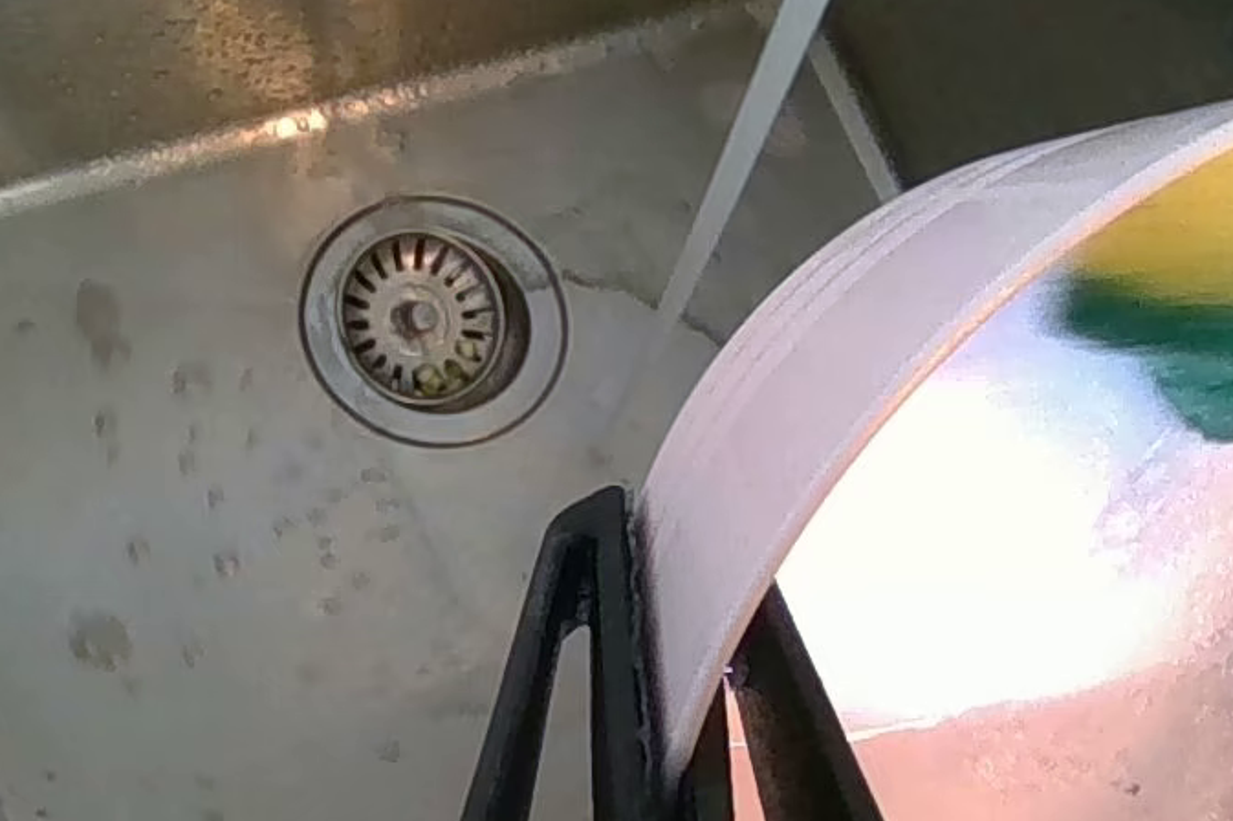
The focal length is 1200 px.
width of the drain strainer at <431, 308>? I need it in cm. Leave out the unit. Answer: 11.3
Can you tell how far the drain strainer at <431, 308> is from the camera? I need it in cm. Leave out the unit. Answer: 51.9
